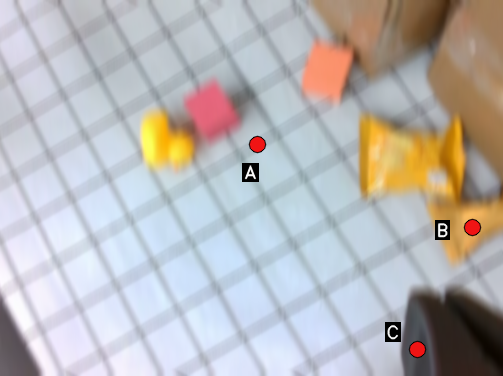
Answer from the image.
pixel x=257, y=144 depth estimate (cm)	45.4
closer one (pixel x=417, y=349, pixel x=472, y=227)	pixel x=417, y=349
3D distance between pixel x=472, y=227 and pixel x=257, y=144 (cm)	19.9
